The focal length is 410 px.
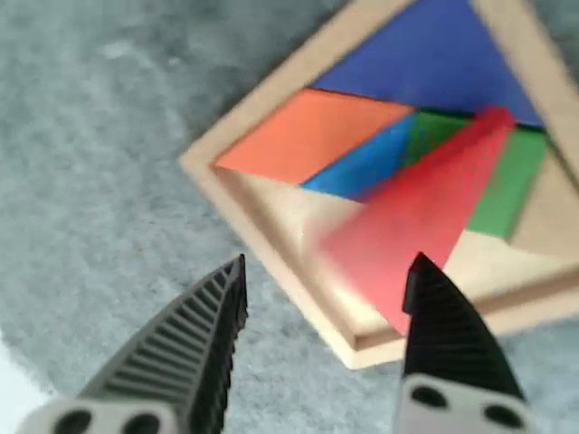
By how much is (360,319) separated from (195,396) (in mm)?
117

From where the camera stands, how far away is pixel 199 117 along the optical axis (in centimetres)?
16.3

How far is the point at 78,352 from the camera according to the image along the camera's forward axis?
0.305 meters

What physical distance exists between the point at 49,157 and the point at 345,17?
0.166 meters

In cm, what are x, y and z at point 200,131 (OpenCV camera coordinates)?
(-3.6, -3.6, 16.7)

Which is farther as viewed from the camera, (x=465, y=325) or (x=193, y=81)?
(x=193, y=81)

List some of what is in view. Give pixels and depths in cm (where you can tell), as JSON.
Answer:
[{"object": "square wooden tray", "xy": [272, 235], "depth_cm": 17.6}, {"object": "red triangle", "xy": [416, 212]}]

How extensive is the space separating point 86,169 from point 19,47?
0.194ft

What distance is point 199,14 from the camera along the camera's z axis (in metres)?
0.143

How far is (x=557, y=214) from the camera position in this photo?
131 millimetres

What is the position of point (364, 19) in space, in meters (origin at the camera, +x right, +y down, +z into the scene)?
(0.022, -0.058, 0.119)

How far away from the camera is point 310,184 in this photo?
0.152 m

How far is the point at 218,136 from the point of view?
156mm

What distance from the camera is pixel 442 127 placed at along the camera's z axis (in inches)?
4.93

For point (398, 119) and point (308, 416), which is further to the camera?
point (308, 416)

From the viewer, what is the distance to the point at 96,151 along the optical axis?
0.194 metres

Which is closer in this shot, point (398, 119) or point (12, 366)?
point (398, 119)

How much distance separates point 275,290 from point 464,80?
0.122 m
